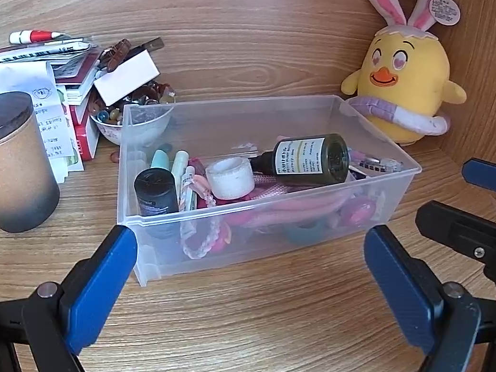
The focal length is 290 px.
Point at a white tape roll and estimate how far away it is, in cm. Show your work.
Location: (231, 177)
Endpoints: (209, 184), (252, 173)
Size in pixels = sqrt((252 - 209)**2 + (184 - 173)**2) = 44 px
Physical size ~ 3.7 cm
Distance from the camera = focal length * physical size / size in pixels = 290 * 3.7 / 44 = 24.4 cm
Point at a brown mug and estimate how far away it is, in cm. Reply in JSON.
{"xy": [8, 164], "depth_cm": 18.2}
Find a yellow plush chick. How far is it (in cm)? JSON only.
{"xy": [400, 85], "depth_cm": 35.5}
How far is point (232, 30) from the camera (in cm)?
38.6
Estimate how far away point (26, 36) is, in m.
0.277
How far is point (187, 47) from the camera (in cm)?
38.0
